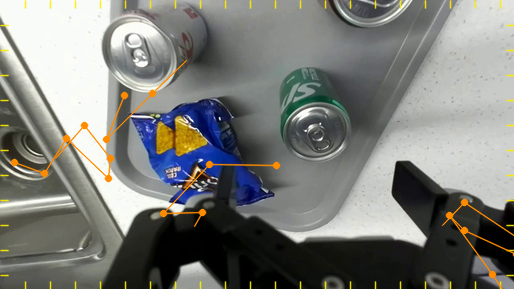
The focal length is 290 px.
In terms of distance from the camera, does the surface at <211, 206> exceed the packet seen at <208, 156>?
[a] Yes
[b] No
b
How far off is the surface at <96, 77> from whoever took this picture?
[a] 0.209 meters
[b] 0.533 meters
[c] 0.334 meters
c
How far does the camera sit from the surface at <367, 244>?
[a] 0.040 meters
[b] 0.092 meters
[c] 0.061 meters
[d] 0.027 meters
b
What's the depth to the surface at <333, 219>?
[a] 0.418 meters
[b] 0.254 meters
a
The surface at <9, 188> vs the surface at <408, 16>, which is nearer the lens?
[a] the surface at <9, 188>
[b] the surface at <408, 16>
b
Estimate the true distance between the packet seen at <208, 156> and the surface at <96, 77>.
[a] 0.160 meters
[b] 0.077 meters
a
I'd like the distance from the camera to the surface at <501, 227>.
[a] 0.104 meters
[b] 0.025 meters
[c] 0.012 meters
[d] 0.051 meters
a
